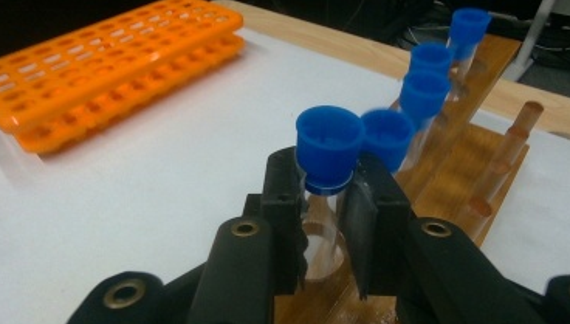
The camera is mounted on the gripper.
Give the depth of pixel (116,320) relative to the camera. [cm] 5.2 centimetres.
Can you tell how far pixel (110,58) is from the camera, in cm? 31.4 centimetres.
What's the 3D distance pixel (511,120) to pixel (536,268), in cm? 14.6 centimetres.
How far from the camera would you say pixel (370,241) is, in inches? 2.9 inches.
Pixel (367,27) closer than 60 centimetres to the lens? Nope.
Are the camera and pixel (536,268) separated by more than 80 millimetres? Yep.
